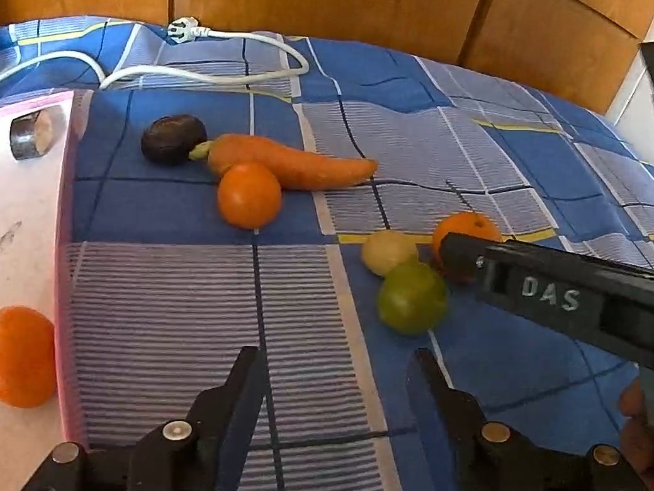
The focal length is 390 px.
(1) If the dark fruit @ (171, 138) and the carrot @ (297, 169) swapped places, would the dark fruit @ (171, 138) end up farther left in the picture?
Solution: No.
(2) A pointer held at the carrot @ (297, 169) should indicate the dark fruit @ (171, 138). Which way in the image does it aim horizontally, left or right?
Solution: Left.
